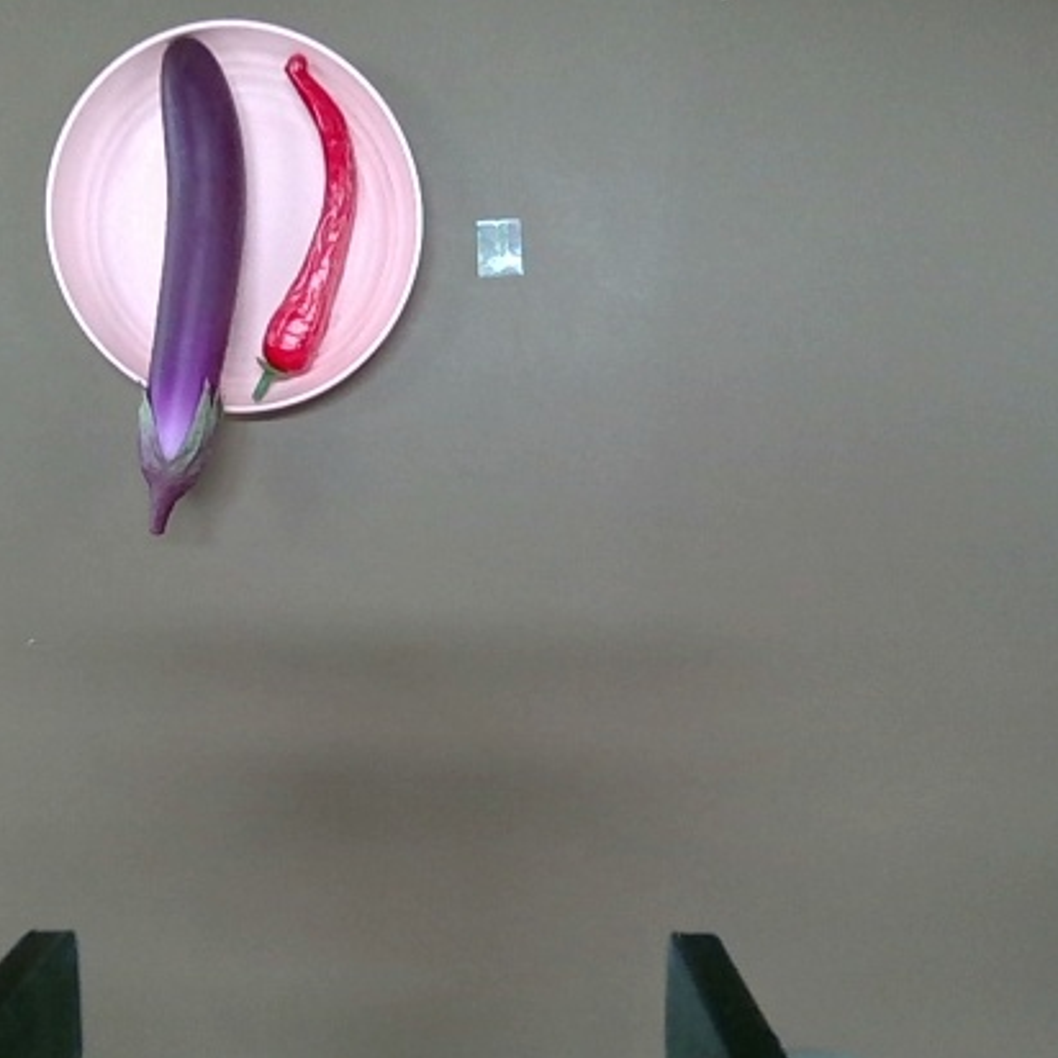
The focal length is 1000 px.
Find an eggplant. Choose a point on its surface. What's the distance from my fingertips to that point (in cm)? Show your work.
Where the fingertips would meet: pixel (377, 954), depth ≈ 16.4 cm
Eggplant: pixel (201, 111), depth ≈ 49.4 cm
Ahead = object depth - fingertip depth = 49.4 - 16.4 = 33.0 cm
Right of the fingertips ≈ -10.8 cm
Down from the fingertips ≈ -29.5 cm
Distance = √(ahead² + right² + down²) = √(33.0² + (-10.8)² + (-29.5)²) = 45.6 cm
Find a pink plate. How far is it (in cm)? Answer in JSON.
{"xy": [104, 209], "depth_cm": 53.5}
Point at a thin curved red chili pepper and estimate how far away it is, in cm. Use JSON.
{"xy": [296, 324], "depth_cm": 53.3}
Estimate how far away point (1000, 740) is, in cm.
57.6
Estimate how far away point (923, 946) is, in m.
0.595
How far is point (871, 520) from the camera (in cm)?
55.9
